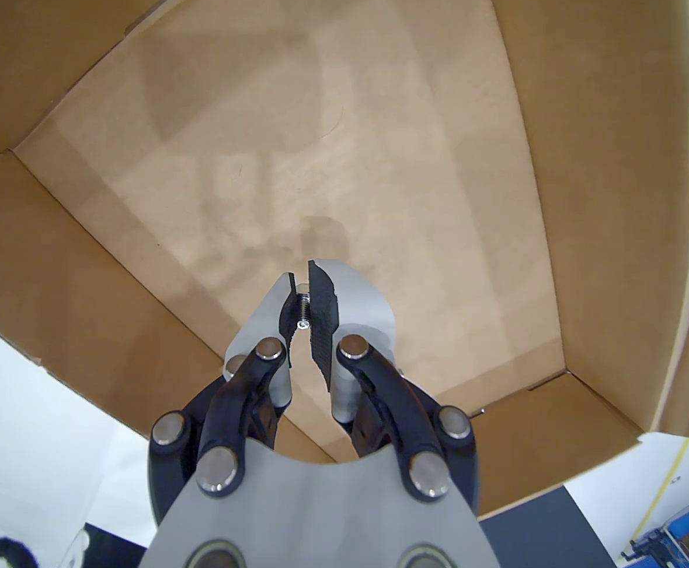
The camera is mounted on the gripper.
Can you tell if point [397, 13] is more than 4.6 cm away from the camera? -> Yes
